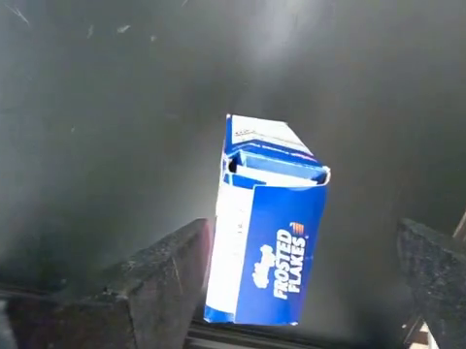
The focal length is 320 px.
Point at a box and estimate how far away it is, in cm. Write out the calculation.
Position in the image: (274, 180)
Opposite edges: (216, 218), (318, 229)
Apparent size = √((318 − 216)² + (229 − 218)²) = 103 px
Real size ≈ 3.9 cm
Depth = focal length × real size ÷ apparent size = 320 × 3.9 ÷ 103 = 12.1 cm
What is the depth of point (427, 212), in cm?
27.4
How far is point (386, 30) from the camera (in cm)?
21.9
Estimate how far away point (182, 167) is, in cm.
23.1
